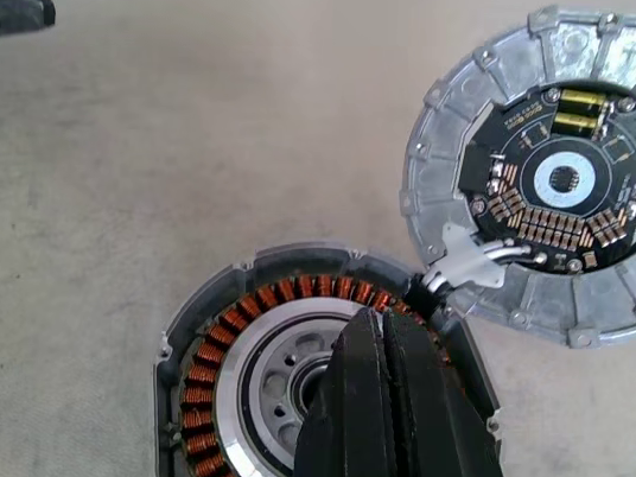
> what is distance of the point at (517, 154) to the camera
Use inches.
About 4.9 inches from the camera.
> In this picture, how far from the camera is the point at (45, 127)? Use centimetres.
Roughly 18.3 centimetres from the viewpoint.
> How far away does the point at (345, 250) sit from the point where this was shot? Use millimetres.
About 134 millimetres from the camera.
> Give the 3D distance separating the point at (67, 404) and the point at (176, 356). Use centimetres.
I'd say 3.6 centimetres.
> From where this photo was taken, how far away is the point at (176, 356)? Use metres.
Around 0.116 metres.
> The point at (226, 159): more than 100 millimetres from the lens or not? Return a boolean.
true
